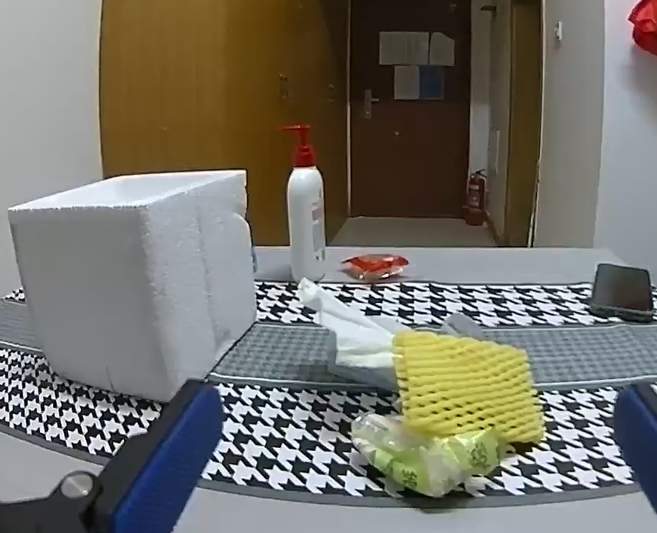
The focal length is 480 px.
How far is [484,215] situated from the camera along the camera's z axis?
3.809m

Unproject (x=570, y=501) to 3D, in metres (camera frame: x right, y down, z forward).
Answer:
(0.137, 0.144, 0.229)

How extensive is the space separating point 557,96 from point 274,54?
4.224 ft

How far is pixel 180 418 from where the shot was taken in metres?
0.096

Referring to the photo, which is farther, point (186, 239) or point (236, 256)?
point (236, 256)

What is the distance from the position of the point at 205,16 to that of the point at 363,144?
8.671ft

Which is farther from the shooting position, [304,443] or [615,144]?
[615,144]

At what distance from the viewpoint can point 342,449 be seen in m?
0.307

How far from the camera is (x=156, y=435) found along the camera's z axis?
89 millimetres

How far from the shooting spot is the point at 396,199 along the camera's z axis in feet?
13.504

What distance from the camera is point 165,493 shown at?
0.271ft

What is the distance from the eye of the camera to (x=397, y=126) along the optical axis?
12.825ft

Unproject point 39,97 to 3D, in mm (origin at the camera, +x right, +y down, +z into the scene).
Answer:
(-1029, -554, 1336)

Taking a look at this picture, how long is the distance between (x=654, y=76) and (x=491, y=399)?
4.731 ft

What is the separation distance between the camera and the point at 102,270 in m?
0.333

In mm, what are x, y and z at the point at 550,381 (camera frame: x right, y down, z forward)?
(183, 99, 357)

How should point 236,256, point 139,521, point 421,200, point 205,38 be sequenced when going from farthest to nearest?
1. point 421,200
2. point 205,38
3. point 236,256
4. point 139,521

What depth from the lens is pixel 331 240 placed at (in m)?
3.528

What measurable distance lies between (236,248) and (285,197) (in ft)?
6.388

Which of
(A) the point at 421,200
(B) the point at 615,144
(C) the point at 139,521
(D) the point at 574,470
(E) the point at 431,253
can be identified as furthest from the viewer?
(A) the point at 421,200

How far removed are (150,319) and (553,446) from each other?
0.301m

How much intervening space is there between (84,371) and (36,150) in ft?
4.462

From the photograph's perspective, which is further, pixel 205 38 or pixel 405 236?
pixel 405 236
